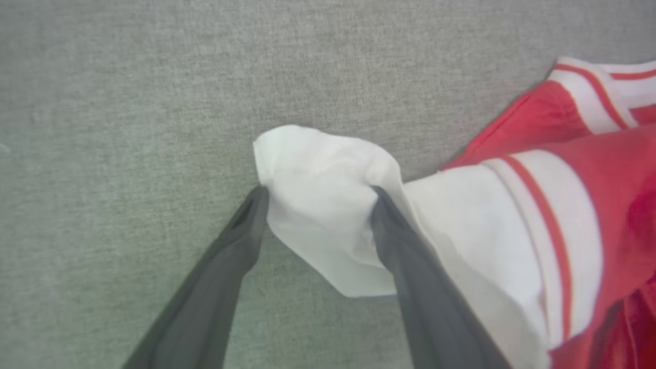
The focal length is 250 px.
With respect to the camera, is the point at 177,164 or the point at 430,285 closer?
the point at 430,285

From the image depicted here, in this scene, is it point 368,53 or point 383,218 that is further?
point 368,53

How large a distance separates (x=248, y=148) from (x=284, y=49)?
0.142ft

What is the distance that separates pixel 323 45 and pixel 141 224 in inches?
3.99

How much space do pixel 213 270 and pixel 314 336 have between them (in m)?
0.063

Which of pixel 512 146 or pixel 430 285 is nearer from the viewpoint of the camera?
pixel 430 285

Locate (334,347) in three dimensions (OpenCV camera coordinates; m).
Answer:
(0.003, 0.073, 0.106)

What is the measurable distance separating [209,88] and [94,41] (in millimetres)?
51

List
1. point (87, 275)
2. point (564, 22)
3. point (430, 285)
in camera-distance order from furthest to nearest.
point (564, 22), point (87, 275), point (430, 285)

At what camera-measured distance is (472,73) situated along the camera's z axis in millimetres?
110

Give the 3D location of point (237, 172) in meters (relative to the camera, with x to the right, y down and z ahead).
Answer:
(-0.035, -0.002, 0.099)

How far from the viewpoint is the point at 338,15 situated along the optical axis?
105mm

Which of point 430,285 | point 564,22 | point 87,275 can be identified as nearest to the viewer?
point 430,285

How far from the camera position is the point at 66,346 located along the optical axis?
0.092 meters

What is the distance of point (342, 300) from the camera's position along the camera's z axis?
0.105 meters

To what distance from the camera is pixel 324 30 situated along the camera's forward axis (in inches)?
4.10

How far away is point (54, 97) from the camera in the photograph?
93mm

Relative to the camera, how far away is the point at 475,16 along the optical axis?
11.1 cm

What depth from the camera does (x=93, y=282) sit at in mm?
93

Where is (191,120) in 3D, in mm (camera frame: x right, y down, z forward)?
(-53, -22, 98)

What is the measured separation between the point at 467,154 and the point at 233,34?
10.9 centimetres

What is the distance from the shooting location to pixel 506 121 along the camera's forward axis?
109 millimetres
